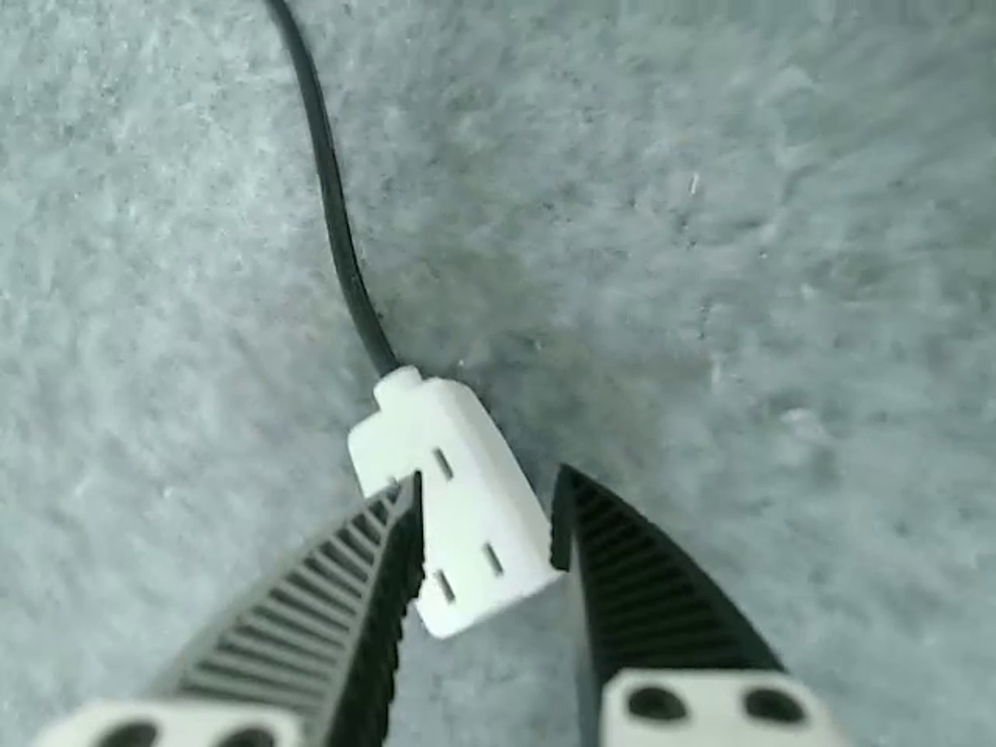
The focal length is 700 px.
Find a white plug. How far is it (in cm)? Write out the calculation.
Pixel: (433, 428)
Endpoints: (393, 372), (502, 609)
Apparent size = sqrt((502 - 393)^2 + (609 - 372)^2) = 261 px
True size ≈ 5.9 cm
Depth = focal length * true size / apparent size = 700 * 5.9 / 261 = 15.8 cm
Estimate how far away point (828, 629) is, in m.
0.14
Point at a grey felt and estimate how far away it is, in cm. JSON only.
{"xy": [690, 234], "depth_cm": 15.3}
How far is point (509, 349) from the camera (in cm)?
16.6
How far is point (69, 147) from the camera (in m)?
0.21
